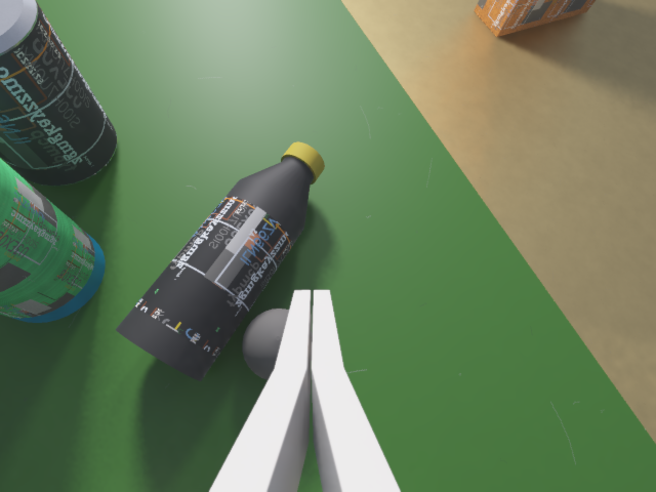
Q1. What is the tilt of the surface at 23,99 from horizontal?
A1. 90 deg.

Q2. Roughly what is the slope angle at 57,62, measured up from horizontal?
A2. 90 deg.

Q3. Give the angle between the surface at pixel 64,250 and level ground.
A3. 90 deg.

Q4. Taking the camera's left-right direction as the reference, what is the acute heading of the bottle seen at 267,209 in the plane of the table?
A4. 61 deg.

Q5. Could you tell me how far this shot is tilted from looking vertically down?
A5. 24 deg.

